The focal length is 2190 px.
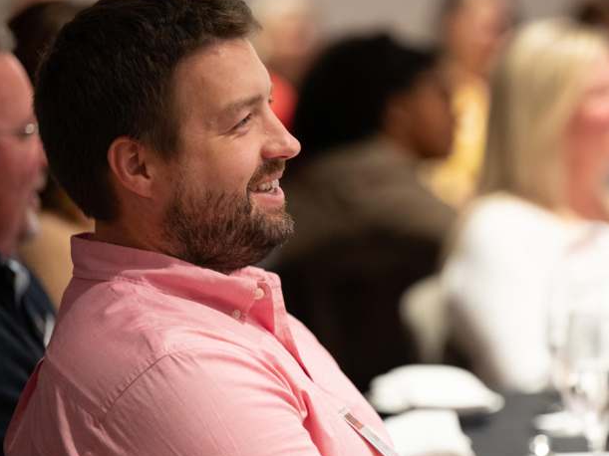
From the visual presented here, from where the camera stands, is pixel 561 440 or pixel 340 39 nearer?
pixel 561 440

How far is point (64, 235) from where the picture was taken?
4.66m

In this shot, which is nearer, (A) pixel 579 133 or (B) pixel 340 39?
(A) pixel 579 133

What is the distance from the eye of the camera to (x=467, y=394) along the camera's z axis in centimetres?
361

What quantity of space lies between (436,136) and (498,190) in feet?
7.67

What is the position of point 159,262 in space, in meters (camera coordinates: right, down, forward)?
(-0.17, 0.04, 2.51)

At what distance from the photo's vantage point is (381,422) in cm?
279

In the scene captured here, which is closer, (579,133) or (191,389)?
(191,389)

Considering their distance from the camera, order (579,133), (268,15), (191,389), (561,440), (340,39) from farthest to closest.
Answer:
(268,15) → (340,39) → (579,133) → (561,440) → (191,389)

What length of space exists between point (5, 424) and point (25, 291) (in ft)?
1.89

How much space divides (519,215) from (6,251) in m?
2.06

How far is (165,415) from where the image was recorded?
2.22 metres

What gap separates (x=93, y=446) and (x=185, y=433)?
0.36 feet

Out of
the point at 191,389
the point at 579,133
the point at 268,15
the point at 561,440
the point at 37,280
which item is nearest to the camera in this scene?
the point at 191,389

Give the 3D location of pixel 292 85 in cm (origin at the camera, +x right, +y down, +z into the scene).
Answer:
(-7, -88, 1346)

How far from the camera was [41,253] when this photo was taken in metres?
4.63

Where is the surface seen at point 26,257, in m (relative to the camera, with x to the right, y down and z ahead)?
(-0.59, 0.06, 4.62)

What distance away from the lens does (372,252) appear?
6.67 metres

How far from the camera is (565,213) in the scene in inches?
226

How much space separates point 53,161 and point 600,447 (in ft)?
3.03

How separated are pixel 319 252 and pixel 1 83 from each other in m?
2.79

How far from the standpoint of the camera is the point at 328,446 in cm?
245

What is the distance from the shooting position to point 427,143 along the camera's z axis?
812 cm
